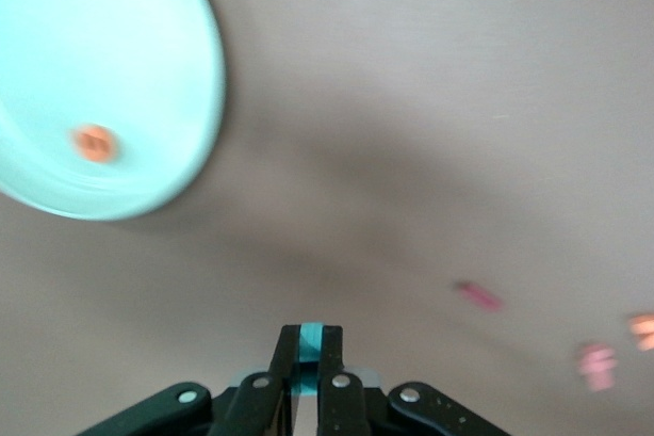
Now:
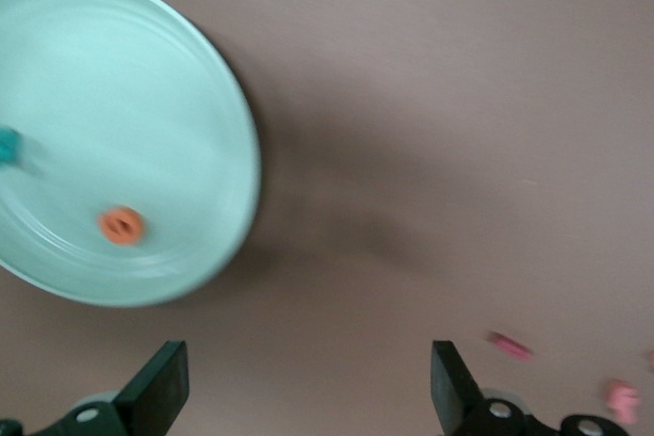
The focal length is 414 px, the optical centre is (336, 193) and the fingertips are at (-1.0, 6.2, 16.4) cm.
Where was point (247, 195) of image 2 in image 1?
[203, 133]
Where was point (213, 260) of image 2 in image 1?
[169, 183]
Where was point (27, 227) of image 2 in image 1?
[5, 134]
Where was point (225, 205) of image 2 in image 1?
[185, 137]
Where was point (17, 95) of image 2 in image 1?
out of view
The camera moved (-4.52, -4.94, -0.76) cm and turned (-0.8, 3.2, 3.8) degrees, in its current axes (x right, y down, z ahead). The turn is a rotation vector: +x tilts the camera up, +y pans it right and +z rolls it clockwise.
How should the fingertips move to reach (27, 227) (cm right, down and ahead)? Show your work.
Match in image 1: (5, 134)
Lens distortion: small
With the camera's turn undone = (5, 134) rotated by (0.8, -3.2, -3.8) degrees = (-39, 149)
Shift in y = 149 - 227 = -78 px
Pixels from centre = 149 - 193 = -44 px
Depth = (focal length * move down - pixels from centre * move ahead) / shift = (414 * (-4.94) - (-44) * (-0.76)) / (-78) = (-2045.16 - 33.44) / (-78) = -2078.6 / (-78) = 26.6 cm
Right of the camera ≈ -20.1 cm
Down from the camera ≈ 2.2 cm
From the fingertips = (right, down, depth) - fingertips = (-20.1, 2.2, 26.6) - (-1.0, 6.2, 16.4) = (-19.1, -4.0, 10.2) cm
Is that point where the fingertips would close? no
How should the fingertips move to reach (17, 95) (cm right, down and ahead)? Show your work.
Match in image 1: out of view, so can't triangulate
Depth ≈ 24.8 cm
Right of the camera ≈ -19.3 cm
Down from the camera ≈ -5.9 cm
From the fingertips = (right, down, depth) - fingertips = (-19.3, -5.9, 24.8) - (-1.0, 6.2, 16.4) = (-18.3, -12.1, 8.4) cm
Is that point where the fingertips would close? no
